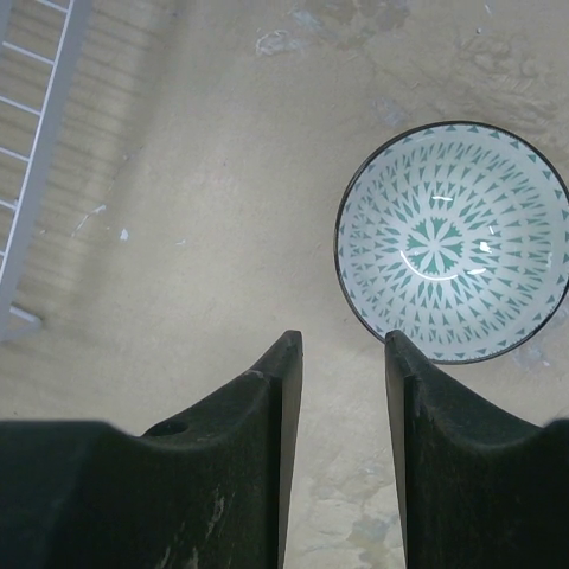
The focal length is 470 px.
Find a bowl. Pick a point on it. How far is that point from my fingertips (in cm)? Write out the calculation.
Where the fingertips would meet: at (343, 340), depth ≈ 15.0 cm
Bowl: at (455, 237), depth ≈ 27.0 cm
Forward = object depth − fingertip depth = 27.0 − 15.0 = 12.0 cm
Right of the fingertips ≈ 6.4 cm
Down from the fingertips ≈ -4.7 cm
Distance = √(forward² + right² + down²) = √(12.0² + 6.4² + (-4.7)²) = 14.4 cm
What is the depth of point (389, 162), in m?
0.23
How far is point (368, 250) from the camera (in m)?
0.25
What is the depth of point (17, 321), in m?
0.31
